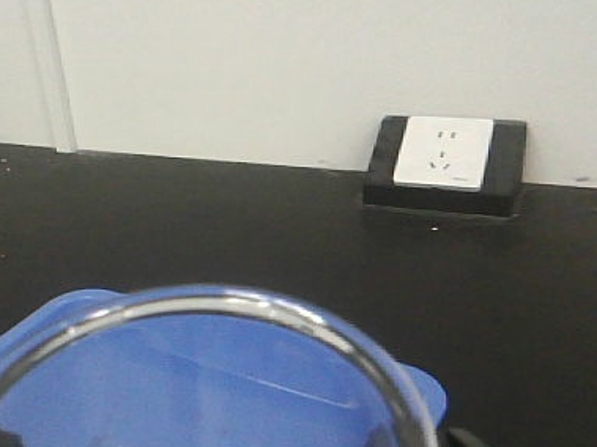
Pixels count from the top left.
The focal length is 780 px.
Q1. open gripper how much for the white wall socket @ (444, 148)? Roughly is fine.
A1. 3 inches

